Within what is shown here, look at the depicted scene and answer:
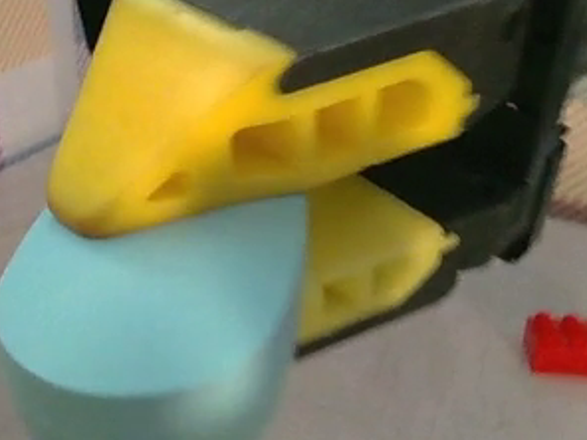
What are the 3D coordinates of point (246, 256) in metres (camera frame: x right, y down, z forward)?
(-0.007, 0.005, 0.108)

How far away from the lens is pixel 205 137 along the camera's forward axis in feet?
0.344

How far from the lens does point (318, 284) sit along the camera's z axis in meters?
0.142

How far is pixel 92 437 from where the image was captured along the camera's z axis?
0.096 m

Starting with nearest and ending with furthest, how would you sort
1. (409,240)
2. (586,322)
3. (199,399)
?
(199,399) < (409,240) < (586,322)

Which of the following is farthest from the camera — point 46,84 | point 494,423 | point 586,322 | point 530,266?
point 46,84

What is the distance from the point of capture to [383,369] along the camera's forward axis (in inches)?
18.39

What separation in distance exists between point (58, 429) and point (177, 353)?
18 millimetres

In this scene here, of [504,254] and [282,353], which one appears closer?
[282,353]

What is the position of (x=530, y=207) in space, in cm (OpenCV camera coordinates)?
(4.9, -0.3, 16.5)

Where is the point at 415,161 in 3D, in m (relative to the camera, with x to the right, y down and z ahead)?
(0.025, -0.012, 0.162)

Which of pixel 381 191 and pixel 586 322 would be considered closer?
pixel 381 191

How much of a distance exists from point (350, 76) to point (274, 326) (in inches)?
1.42

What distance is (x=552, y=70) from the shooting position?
135 mm

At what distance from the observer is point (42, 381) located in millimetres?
93

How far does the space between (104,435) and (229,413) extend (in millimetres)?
15

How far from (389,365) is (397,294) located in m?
0.324

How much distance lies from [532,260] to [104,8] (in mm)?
456

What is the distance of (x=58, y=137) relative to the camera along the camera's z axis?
814mm

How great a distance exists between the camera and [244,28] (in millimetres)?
107

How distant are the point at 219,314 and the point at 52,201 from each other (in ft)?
0.106

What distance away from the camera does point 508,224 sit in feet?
0.525

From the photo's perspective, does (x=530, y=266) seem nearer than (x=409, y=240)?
No
